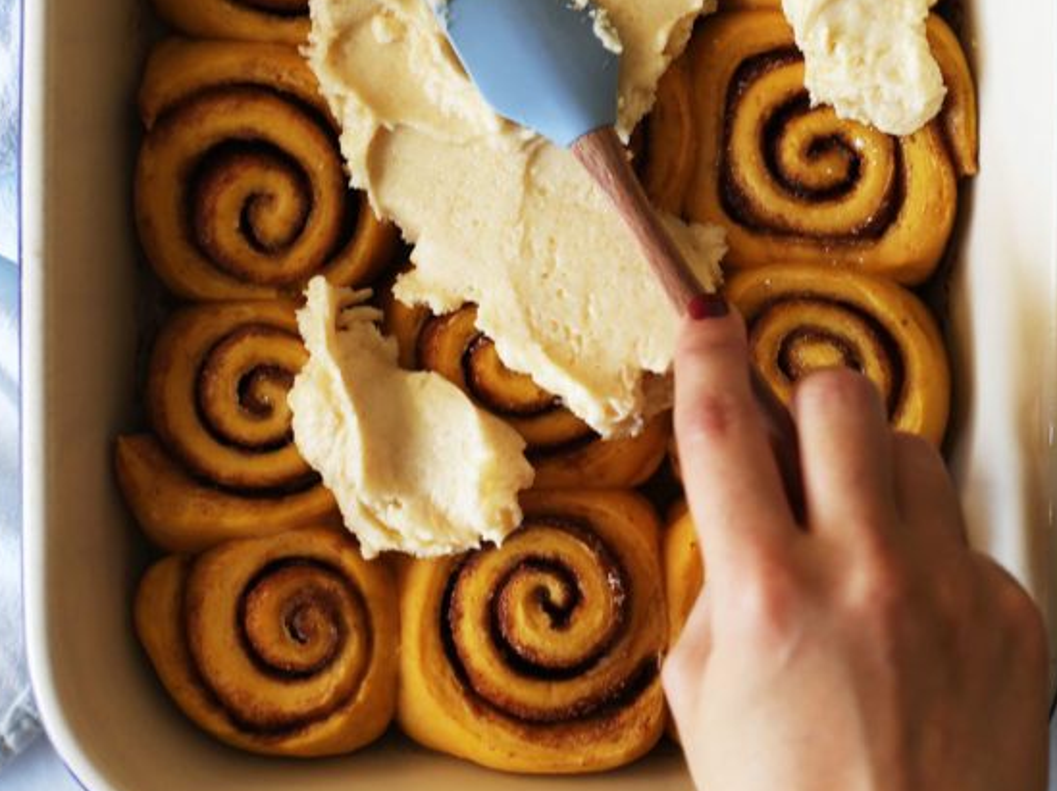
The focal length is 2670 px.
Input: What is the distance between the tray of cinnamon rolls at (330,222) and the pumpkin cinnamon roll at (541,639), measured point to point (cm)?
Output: 10.8 centimetres
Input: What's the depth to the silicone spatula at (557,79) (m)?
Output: 0.594 metres
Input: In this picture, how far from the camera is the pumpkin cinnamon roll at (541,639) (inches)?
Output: 24.0 inches
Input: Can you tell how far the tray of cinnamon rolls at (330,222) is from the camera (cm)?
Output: 62.3 centimetres
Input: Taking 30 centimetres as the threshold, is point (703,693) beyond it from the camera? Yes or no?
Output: Yes
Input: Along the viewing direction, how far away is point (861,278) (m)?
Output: 0.618 metres
